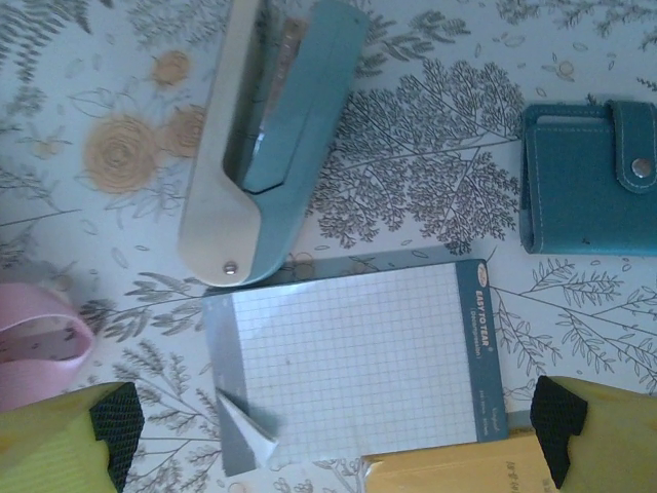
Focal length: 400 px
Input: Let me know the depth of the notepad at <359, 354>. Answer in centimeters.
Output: roughly 20.7 centimeters
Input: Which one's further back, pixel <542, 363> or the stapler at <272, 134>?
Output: pixel <542, 363>
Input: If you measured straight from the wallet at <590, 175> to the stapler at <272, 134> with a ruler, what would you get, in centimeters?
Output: roughly 16.0 centimeters
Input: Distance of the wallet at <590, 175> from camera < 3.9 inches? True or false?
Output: false
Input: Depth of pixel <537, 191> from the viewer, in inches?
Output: roughly 7.9 inches
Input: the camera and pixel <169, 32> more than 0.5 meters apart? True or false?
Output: false
